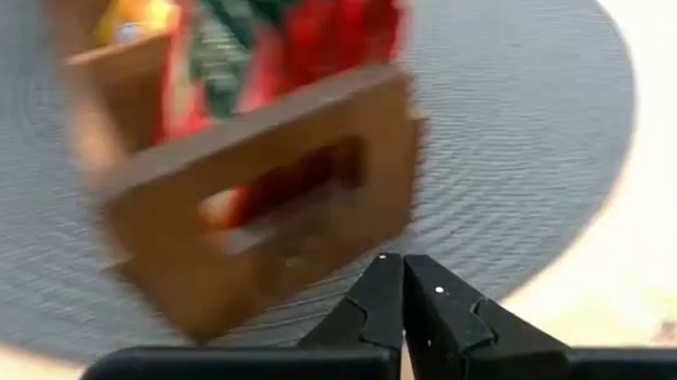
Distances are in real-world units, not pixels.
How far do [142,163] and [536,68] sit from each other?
0.179 m

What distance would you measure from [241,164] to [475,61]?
15.3 centimetres

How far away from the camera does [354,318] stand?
6.9cm

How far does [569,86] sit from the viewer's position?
0.593ft

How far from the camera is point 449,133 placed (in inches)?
6.66

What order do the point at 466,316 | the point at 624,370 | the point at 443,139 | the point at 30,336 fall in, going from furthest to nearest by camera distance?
the point at 443,139
the point at 30,336
the point at 466,316
the point at 624,370

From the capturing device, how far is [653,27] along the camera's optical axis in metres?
0.204

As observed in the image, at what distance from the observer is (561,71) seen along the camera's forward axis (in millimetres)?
188

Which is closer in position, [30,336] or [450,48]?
[30,336]

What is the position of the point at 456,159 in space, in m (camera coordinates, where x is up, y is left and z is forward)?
(0.012, -0.046, 0.160)

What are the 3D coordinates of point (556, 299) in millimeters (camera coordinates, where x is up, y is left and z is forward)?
(-33, -65, 120)

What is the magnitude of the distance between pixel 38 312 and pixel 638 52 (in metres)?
0.265

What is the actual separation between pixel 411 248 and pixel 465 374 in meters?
0.077

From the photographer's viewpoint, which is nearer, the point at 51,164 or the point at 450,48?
the point at 51,164

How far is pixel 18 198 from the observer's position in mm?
157

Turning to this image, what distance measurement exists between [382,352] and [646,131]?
17.7 centimetres

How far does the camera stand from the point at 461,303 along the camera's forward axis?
7.4 cm

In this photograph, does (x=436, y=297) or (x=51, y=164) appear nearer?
(x=436, y=297)

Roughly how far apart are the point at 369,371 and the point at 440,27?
0.714 ft

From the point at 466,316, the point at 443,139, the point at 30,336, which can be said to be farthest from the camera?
the point at 443,139

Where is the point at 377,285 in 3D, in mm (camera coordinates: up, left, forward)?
(-19, -8, 83)

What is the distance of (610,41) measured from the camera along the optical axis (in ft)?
0.660

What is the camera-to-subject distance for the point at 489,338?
0.200ft
